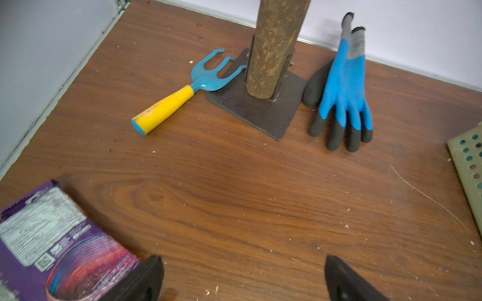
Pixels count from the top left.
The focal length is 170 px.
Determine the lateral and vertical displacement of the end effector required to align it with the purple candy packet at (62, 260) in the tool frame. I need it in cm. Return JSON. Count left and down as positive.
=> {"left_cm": 18.4, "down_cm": 7.3}
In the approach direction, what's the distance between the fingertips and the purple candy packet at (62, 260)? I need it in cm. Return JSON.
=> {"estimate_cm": 5.0}
